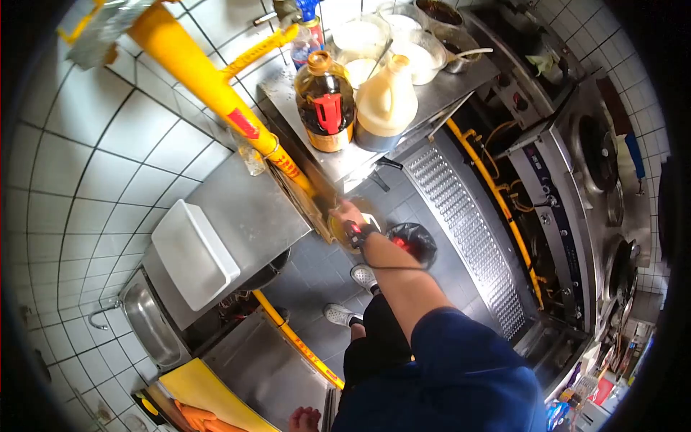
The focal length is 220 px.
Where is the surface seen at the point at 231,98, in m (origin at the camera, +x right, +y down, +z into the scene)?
(-0.168, -0.176, 0.282)

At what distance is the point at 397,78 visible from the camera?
11.30 inches

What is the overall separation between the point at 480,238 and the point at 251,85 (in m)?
1.48

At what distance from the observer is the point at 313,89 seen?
30.9cm

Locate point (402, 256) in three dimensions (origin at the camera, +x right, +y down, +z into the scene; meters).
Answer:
(0.132, 0.092, 0.444)

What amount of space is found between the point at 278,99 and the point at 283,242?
15.55 inches

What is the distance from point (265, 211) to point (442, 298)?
1.471 ft

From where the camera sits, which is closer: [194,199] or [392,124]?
[392,124]

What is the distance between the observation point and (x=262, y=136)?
42.8cm

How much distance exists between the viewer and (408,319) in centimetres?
31.9

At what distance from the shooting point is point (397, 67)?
270 mm

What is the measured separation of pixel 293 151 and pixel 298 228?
41.9 cm

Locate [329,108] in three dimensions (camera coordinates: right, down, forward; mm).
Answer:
(-16, -169, 336)

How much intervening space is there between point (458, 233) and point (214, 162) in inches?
52.74

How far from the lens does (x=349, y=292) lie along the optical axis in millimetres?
1256

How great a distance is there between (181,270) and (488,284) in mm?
1664

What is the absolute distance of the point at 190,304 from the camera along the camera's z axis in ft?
1.42

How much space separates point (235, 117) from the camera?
1.017 feet

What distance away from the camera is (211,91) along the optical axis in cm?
23.9

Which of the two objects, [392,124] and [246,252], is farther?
[246,252]
